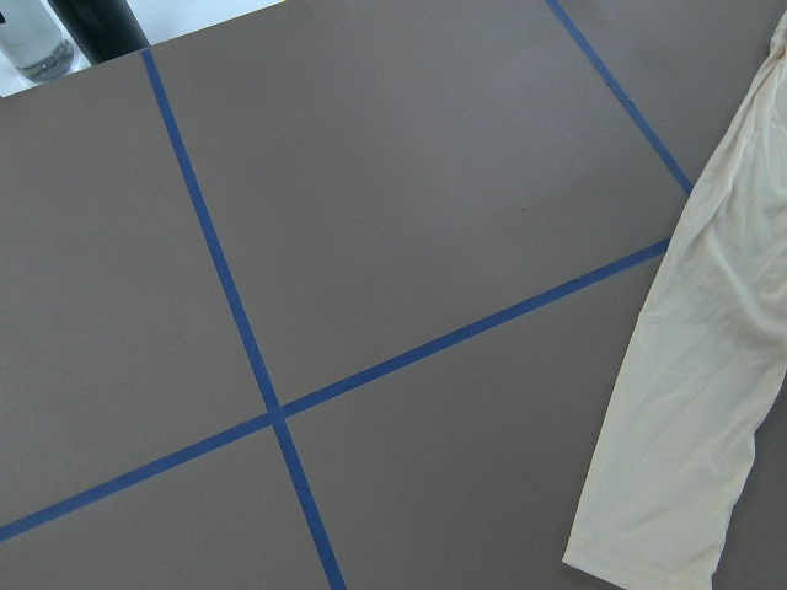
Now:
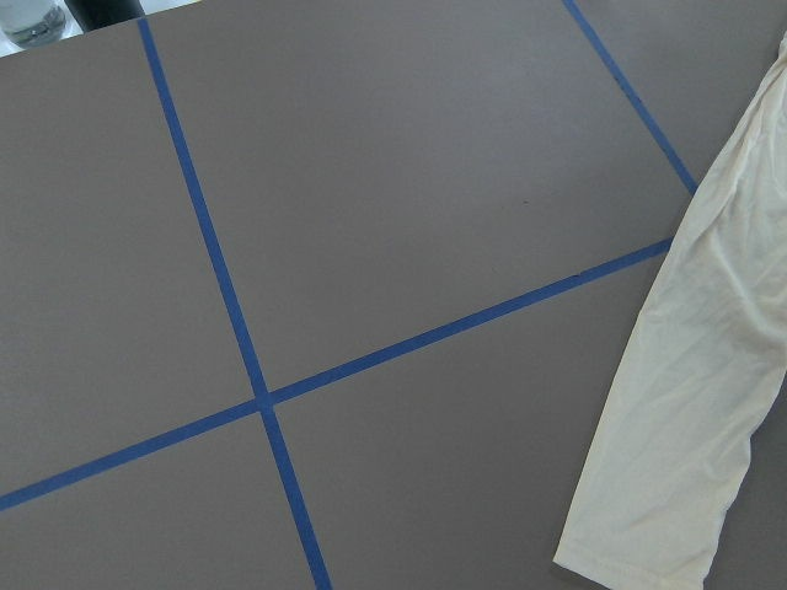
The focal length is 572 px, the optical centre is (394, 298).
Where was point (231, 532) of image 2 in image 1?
[249, 543]
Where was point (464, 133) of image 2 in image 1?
[460, 145]
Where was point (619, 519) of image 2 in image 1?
[626, 518]
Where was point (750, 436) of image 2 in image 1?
[754, 432]
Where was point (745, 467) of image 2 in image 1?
[750, 463]
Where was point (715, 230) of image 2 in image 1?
[712, 229]
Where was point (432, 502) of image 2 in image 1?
[442, 507]
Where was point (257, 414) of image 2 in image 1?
[270, 428]
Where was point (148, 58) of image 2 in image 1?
[153, 87]
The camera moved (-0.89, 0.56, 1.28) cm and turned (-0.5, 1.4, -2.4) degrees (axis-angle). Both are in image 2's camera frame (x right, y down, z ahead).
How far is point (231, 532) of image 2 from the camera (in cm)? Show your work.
In image 1: (249, 543)
Lens distortion: small
Corrected for the turn = (249, 543) rotated by (0.5, -1.4, 2.4) degrees = (225, 532)
Disparity in x = 225 - 231 = -6 px, too small to triangulate
Depth by eye ≈ 39.3 cm
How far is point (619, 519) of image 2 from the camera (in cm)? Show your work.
In image 1: (626, 518)
Lens distortion: small
Corrected for the turn = (626, 518) rotated by (0.5, -1.4, 2.4) degrees = (600, 519)
Disparity in x = 600 - 619 = -19 px
Pixels from centre = 600 - 394 = 206 px
Depth = (focal length × move right - pixels from centre × move ahead) / disparity = (572 × (-0.89) - 206 × 1.28) / (-19) = (-509.08 - 263.68) / (-19) = -772.76 / (-19) = 40.7 cm
